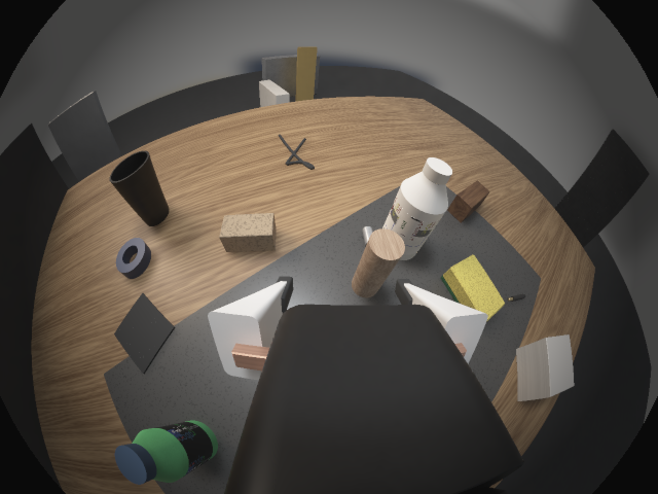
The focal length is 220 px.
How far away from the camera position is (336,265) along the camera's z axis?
0.933 ft

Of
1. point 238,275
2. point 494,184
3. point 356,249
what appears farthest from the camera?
point 494,184

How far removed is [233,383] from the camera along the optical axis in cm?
19.2

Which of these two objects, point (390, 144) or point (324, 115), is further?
point (324, 115)

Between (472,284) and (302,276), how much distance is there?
221 millimetres

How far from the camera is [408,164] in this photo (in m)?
0.44

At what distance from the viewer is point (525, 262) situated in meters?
0.32

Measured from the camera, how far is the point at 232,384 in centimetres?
19.1

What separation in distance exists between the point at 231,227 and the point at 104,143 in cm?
137.4

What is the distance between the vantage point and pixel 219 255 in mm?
276

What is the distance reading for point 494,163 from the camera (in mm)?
529

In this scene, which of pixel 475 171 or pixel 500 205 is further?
pixel 475 171

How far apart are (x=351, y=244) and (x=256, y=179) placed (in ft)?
0.66

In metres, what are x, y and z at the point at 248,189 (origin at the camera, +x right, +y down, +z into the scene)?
(-0.134, -0.095, 0.348)

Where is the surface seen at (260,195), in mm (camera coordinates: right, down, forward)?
(-110, -83, 343)

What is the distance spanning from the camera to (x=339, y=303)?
256 mm

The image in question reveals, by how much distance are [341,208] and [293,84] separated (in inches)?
103.29
